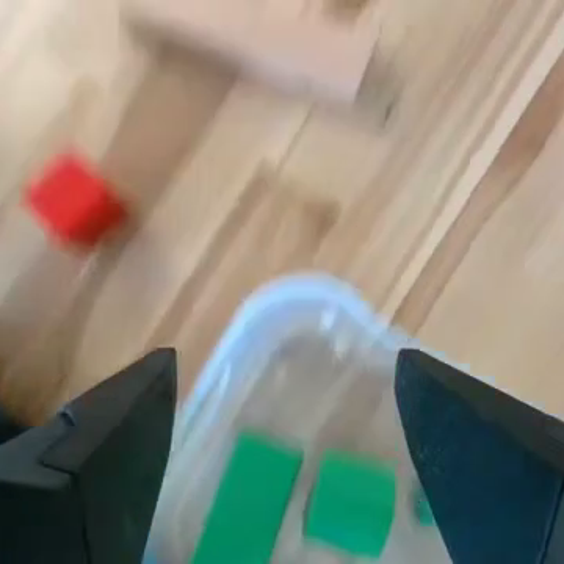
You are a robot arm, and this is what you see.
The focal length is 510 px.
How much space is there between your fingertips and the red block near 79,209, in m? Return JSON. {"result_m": 0.144}
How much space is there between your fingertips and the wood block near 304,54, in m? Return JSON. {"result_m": 0.174}
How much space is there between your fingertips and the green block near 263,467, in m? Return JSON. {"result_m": 0.115}
